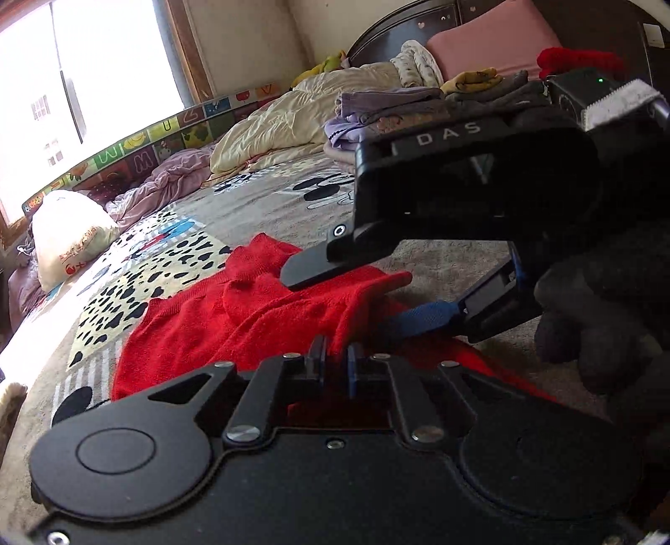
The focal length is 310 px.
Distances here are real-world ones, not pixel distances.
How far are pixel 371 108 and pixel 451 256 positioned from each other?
36.4 centimetres

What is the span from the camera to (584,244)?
82 millimetres

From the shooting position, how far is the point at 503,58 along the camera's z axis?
0.75m

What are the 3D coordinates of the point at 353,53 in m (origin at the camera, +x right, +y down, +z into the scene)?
(0.088, -1.161, 1.379)

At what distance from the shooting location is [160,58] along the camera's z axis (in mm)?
1302

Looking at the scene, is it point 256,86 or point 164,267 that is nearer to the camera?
point 164,267

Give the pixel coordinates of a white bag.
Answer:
(67, 235)

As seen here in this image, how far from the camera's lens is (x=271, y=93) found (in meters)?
1.67

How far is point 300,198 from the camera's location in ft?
1.78

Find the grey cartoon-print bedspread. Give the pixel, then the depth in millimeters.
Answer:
(440, 260), 267 millimeters

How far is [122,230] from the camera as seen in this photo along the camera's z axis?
0.99m

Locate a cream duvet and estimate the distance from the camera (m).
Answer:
(293, 122), 0.946 m

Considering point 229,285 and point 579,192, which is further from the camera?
point 229,285

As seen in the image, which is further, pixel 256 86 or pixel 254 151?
pixel 256 86

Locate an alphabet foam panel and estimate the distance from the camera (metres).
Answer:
(168,134), 1.390 metres

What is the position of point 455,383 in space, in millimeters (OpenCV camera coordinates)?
(33, 32, 79)

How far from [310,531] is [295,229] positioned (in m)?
0.41

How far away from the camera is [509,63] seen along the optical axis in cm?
74.3

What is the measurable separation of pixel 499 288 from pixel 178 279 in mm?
397

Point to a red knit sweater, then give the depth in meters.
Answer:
(201, 327), 0.264 meters

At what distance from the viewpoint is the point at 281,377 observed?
0.09 meters

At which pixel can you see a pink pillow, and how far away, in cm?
(494,42), 74.8 cm

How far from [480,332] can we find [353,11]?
1.81m
